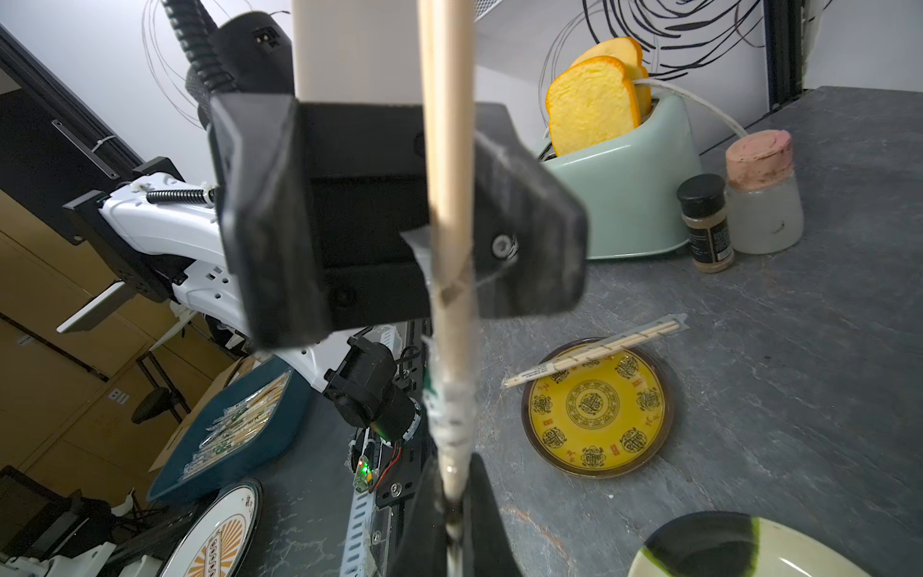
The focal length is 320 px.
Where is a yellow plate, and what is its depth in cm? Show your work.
Location: (597, 411)
Opposite edges: (531, 442), (669, 396)
Size in the image = √((669 - 531)² + (442 - 396)²) = 145 px
Real size ≈ 13.9 cm
Distance = focal length · real size / size in the image = 320 · 13.9 / 145 = 30.7 cm
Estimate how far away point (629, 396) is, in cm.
33.3
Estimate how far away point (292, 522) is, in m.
0.470
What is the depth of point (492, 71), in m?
0.539
